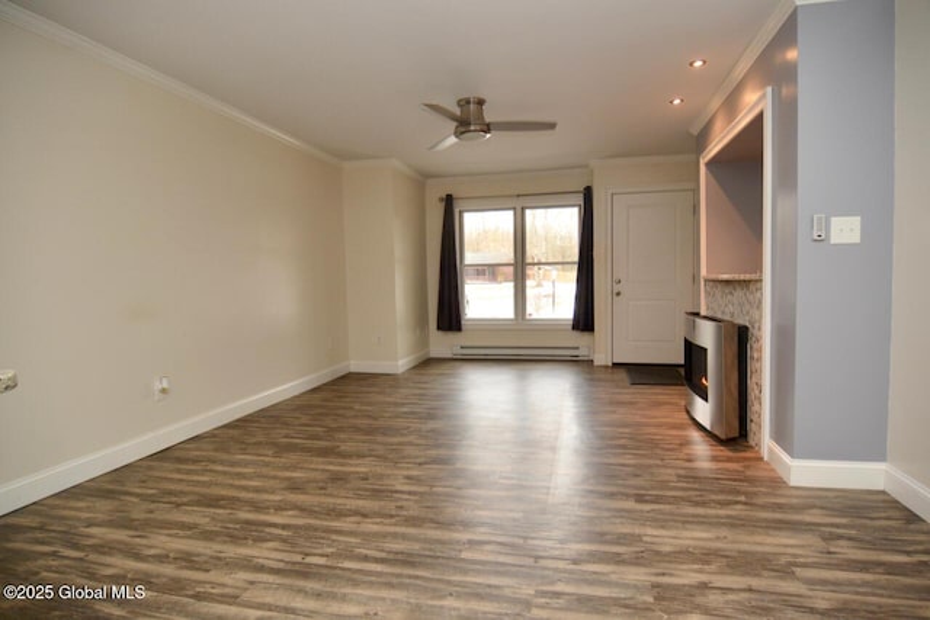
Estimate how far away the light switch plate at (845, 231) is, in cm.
240.4
